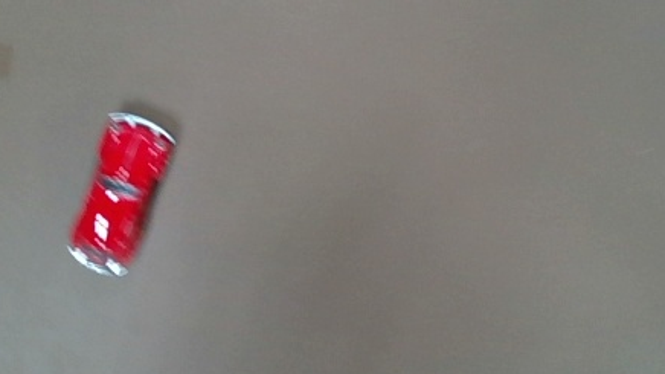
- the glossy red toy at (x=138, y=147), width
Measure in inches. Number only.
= 1.6
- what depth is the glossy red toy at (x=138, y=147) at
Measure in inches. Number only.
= 15.4
